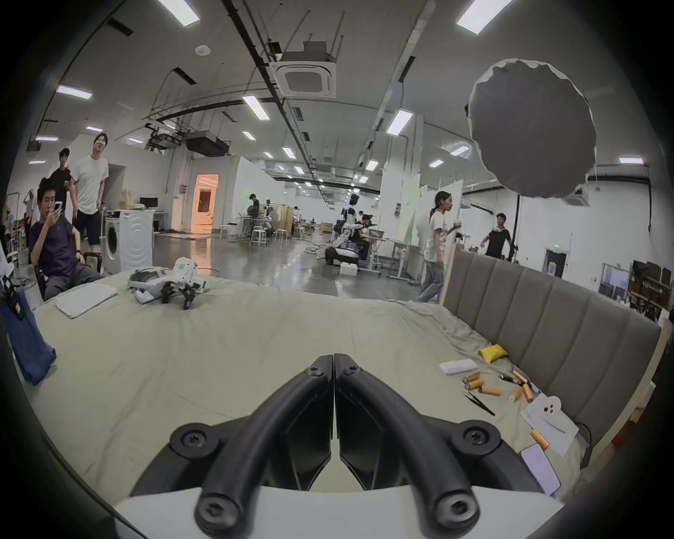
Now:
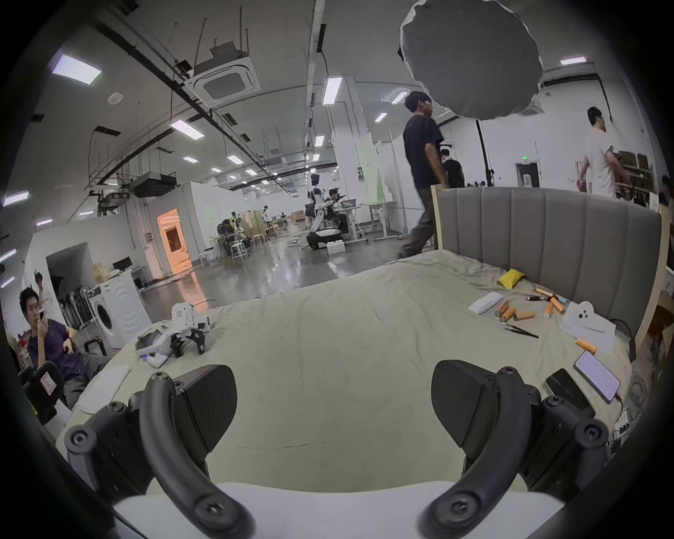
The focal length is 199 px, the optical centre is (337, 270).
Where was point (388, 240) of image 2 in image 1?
[400, 281]
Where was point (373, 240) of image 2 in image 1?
[386, 276]
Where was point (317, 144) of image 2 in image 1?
[369, 168]
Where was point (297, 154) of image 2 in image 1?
[347, 170]
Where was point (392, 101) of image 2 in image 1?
[452, 152]
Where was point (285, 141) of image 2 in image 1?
[340, 154]
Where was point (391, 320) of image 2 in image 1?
[363, 349]
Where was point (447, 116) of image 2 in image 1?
[496, 183]
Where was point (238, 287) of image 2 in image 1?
[244, 269]
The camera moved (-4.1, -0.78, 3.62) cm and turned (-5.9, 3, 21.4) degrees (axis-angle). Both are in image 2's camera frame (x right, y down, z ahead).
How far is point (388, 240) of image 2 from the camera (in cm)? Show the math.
In image 1: (400, 281)
Lens distortion: small
Corrected for the turn = (400, 281) rotated by (5.9, -3, -21.4) degrees = (385, 239)
Parallax in x = 385 - 388 = -3 px, too small to triangulate
Estimated depth: about 362.7 cm
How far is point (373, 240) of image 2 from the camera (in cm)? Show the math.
In image 1: (386, 276)
Lens distortion: small
Corrected for the turn = (386, 276) rotated by (5.9, -3, -21.4) degrees = (371, 240)
Parallax in x = 371 - 373 = -2 px, too small to triangulate
Estimated depth: about 387.5 cm
